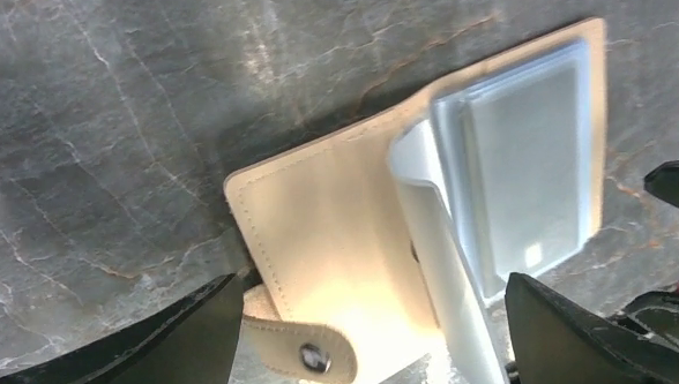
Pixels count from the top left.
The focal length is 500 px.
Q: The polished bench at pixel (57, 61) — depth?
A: 12.6 centimetres.
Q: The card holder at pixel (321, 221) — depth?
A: 16.3 centimetres.
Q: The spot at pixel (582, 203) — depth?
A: 21.4 centimetres.
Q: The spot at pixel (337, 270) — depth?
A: 17.2 centimetres.
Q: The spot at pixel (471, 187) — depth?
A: 18.3 centimetres.
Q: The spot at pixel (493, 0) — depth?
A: 17.3 centimetres.
